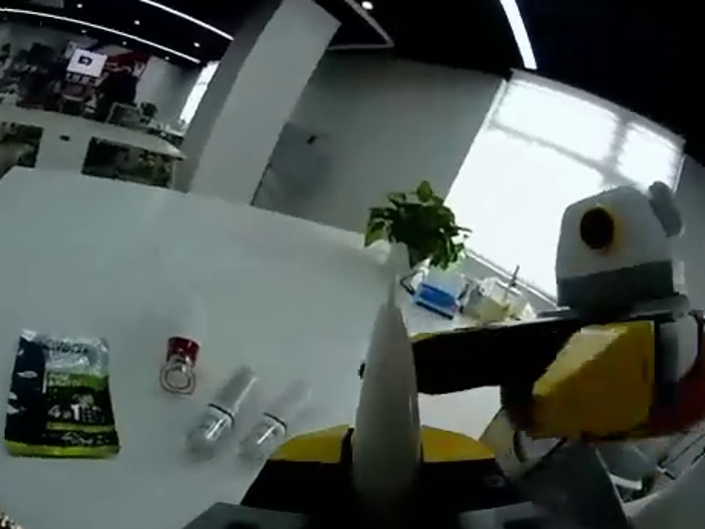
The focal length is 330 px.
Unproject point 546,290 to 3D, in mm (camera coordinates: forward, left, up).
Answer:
(2110, -1448, -184)

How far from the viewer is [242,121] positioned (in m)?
2.514

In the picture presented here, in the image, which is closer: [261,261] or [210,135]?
[261,261]

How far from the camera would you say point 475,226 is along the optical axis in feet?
8.122

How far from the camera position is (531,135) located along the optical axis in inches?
87.39

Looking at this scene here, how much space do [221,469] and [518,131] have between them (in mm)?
2855

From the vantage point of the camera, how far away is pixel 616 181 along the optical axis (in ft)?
5.916

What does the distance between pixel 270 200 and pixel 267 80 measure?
148.4 centimetres

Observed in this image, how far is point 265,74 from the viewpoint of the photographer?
239.1 cm

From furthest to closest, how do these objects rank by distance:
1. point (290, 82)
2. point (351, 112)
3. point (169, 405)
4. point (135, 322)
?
point (351, 112), point (290, 82), point (135, 322), point (169, 405)

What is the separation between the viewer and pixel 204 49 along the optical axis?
442.6 centimetres

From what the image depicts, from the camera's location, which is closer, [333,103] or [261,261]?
[261,261]

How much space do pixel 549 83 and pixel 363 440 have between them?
3104mm

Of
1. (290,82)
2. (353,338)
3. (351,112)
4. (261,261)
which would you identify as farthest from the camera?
(351,112)

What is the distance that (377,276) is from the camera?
1.097 metres

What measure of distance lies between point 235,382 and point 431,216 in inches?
39.61

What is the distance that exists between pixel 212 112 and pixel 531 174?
2.703 meters

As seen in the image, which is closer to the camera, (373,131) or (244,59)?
(244,59)

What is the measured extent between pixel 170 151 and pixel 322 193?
5.179 ft

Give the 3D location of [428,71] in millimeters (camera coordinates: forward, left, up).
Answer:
(2728, -713, 1919)

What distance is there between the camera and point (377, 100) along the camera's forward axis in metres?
3.007

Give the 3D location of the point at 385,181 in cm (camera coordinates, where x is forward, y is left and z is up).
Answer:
(287.8, -29.4, 75.6)

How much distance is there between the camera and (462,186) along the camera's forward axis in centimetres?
256.3
